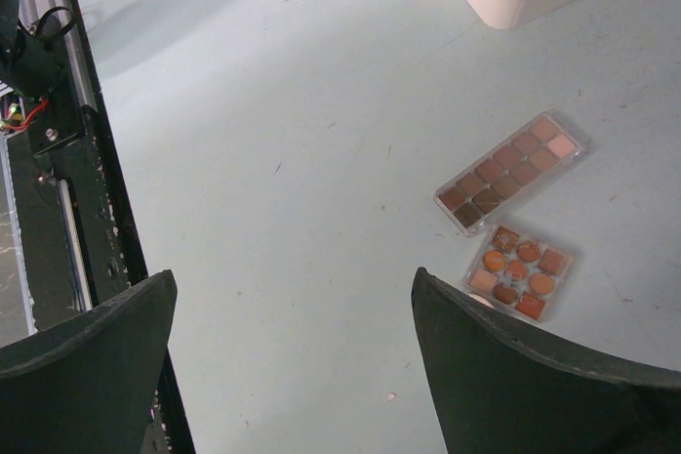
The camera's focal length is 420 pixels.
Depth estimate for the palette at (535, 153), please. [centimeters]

38.3 cm

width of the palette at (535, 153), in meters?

0.052 m

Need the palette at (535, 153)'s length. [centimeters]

13.3 cm

